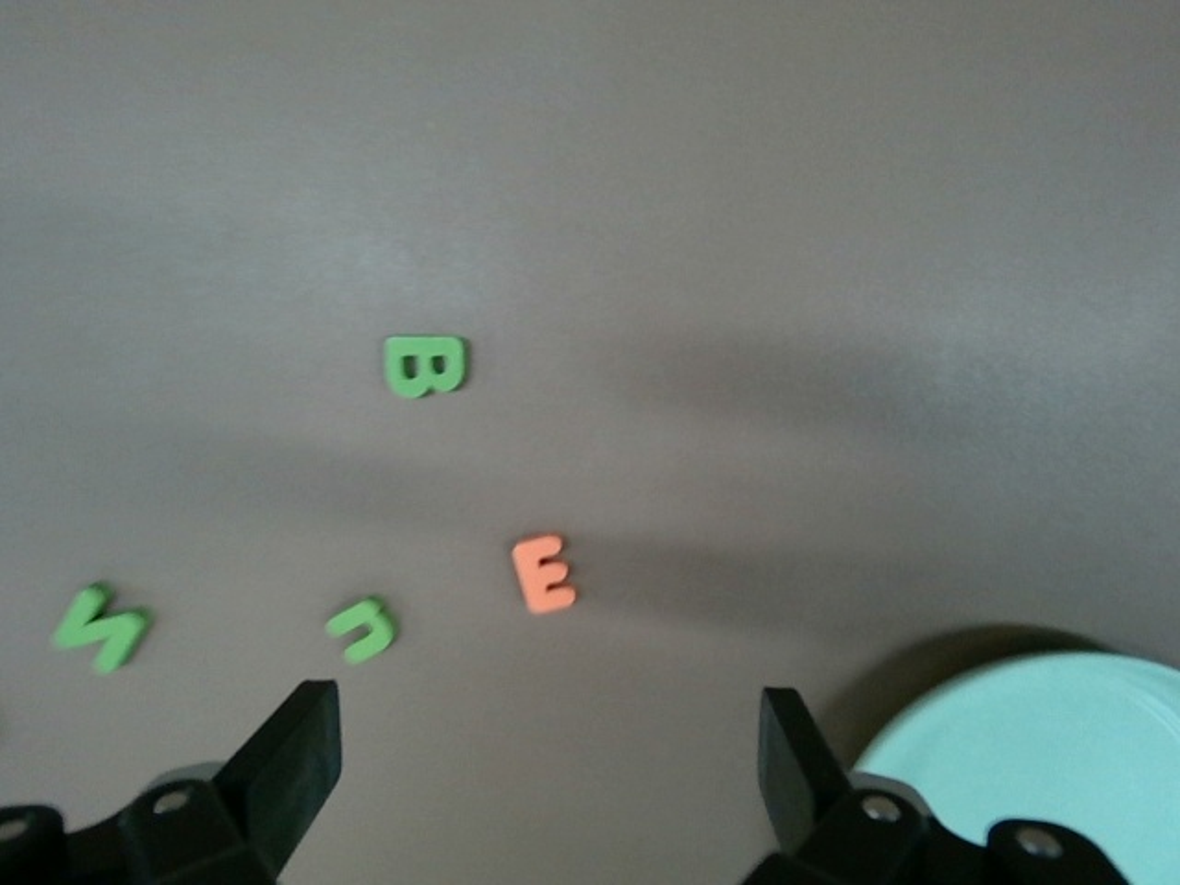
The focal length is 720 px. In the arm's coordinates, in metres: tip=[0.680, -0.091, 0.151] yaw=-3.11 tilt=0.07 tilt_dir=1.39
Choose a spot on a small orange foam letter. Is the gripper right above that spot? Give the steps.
Small orange foam letter: at (542, 576)
Where the gripper would land: (576, 543)
Gap right in the picture ≈ -0.014 m
Gap up in the picture ≈ -0.012 m
Picture right, in the arm's axes = (cos(yaw), sin(yaw)) = (cos(-3.11), sin(-3.11)) = (-1.000, -0.032)
Picture up, in the arm's axes = (-sin(yaw), cos(yaw)) = (0.032, -1.000)
Move = gap right · picture right + gap up · picture up = -0.014 · (-1.000, -0.032) + (-0.012) · (0.032, -1.000) = (0.014, 0.012) m
Target = tip + move = (0.680, -0.091) + (0.014, 0.012) = (0.694, -0.079) m
Distance to move = √(0.014² + 0.012²) = 0.018 m
Lined up (within 0.02 m)? 0.018 < 0.02, so yes
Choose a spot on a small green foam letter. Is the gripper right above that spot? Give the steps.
Small green foam letter: at (424, 364)
Where the gripper would land: (576, 543)
Gap right in the picture ≈ -0.060 m
Gap up in the picture ≈ 0.078 m
Picture right, in the arm's axes = (cos(yaw), sin(yaw)) = (cos(-3.11), sin(-3.11)) = (-1.000, -0.032)
Picture up, in the arm's axes = (-sin(yaw), cos(yaw)) = (0.032, -1.000)
Move = gap right · picture right + gap up · picture up = -0.060 · (-1.000, -0.032) + 0.078 · (0.032, -1.000) = (0.062, -0.076) m
Target = tip + move = (0.680, -0.091) + (0.062, -0.076) = (0.742, -0.167) m
Distance to move = √(0.062² + (-0.076)²) = 0.098 m
Lined up (within 0.02 m)? 0.098 ≥ 0.02, so no
